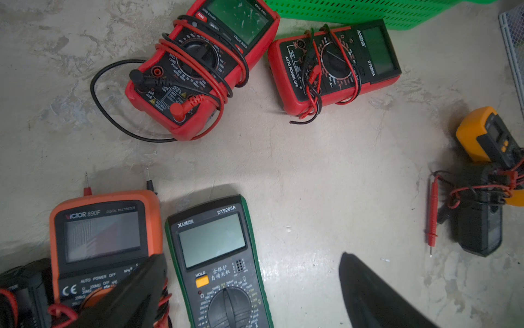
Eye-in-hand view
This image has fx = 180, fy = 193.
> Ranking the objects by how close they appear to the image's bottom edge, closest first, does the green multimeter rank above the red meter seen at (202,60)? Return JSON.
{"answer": "yes"}
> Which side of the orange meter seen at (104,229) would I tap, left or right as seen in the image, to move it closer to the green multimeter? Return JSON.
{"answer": "left"}
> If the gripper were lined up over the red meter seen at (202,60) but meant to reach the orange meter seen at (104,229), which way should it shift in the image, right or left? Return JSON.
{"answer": "left"}
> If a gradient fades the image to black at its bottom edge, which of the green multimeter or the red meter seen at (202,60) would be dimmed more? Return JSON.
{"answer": "the green multimeter"}
